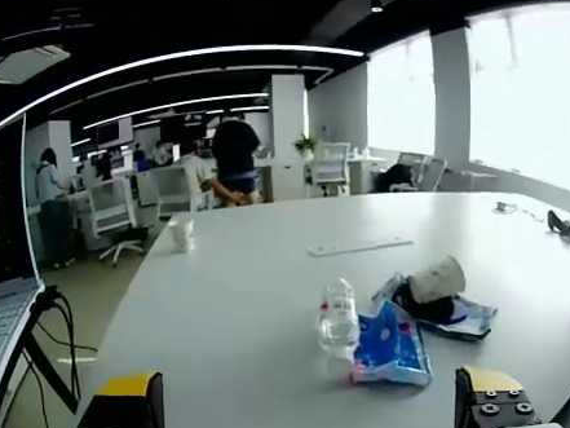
> Is the point at (x=441, y=107) less than 7 m from the camera? Write 1 for yes and 0 for no.
1
> Relative to the camera, is the point at (x=447, y=140) nearer than the point at (x=327, y=154)? Write 1 for yes and 0 for no.
1
> How distant is the point at (x=232, y=173) from the point at (x=336, y=204)?
~1.77 m.
